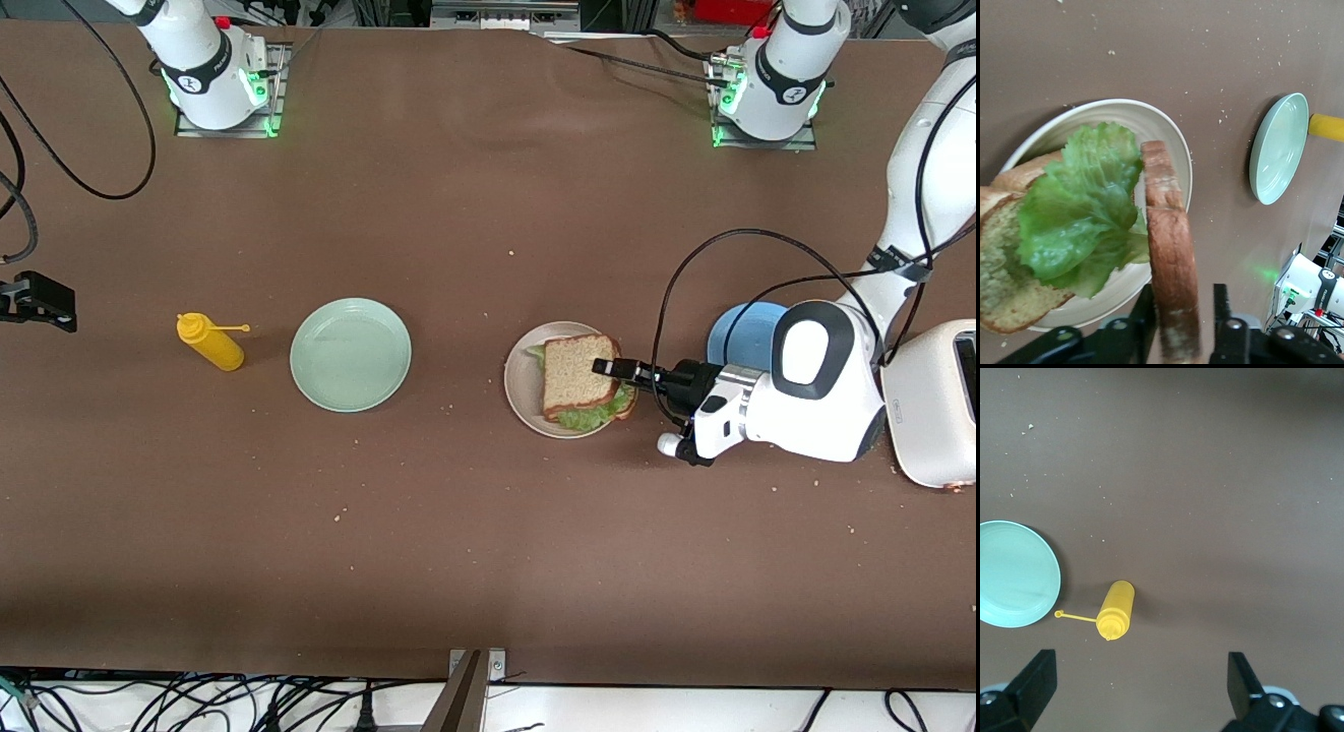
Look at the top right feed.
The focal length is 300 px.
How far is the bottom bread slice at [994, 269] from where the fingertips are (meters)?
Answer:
0.108 m
